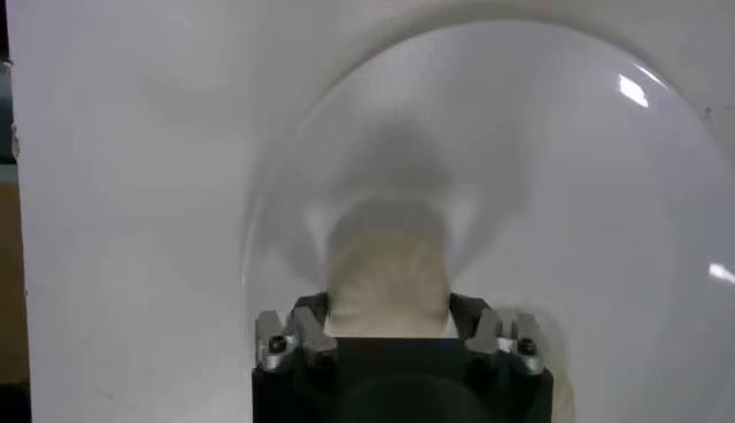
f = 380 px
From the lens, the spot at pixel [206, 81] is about 23.0 cm away.
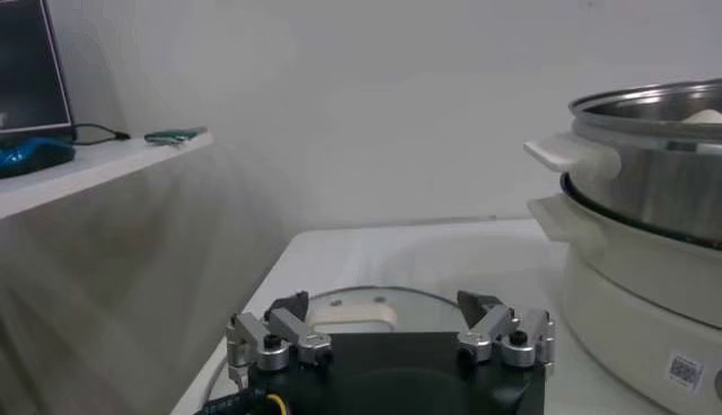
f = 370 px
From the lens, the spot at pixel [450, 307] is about 42.7 cm away.
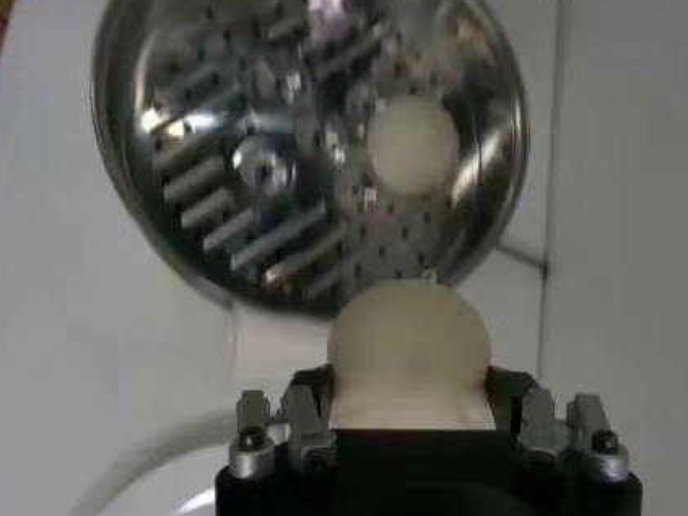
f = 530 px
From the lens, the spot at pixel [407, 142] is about 39.2 cm away.
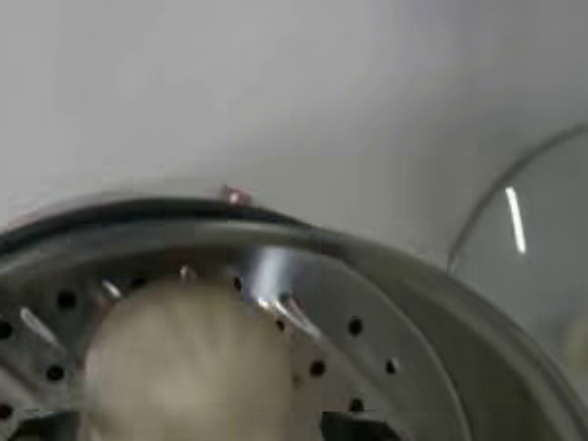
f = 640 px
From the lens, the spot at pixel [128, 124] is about 36.4 cm away.
